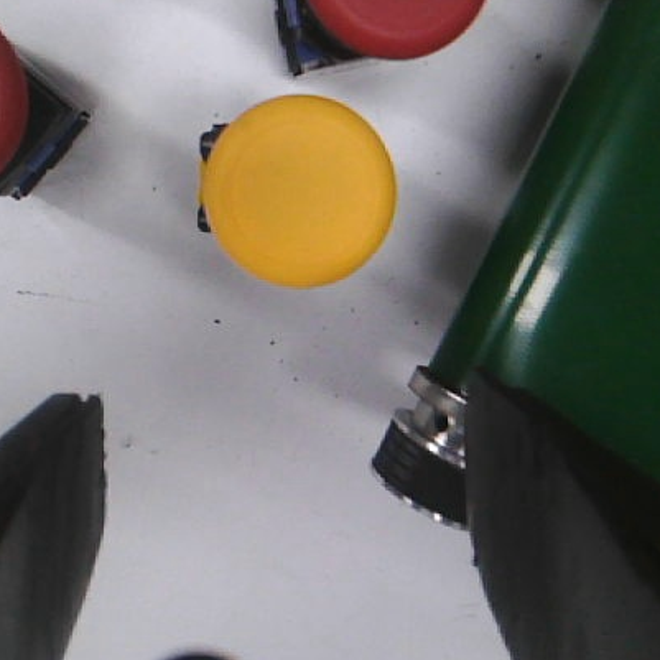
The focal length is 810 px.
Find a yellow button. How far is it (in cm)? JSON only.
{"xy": [300, 185], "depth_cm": 15.7}
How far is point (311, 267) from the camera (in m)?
0.159
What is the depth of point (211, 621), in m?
0.245
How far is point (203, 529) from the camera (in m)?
0.241
